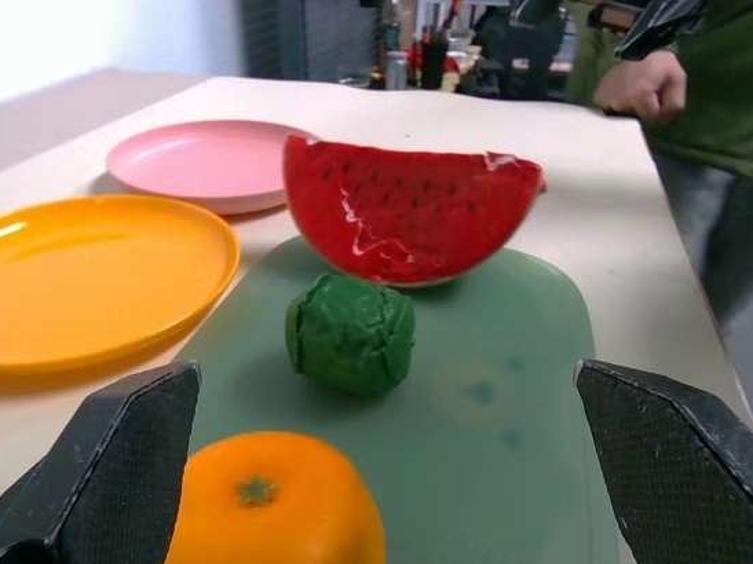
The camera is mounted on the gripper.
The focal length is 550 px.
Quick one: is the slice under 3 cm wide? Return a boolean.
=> false
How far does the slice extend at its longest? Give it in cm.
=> 13.4 cm
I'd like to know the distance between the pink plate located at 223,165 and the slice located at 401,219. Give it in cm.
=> 24.3 cm
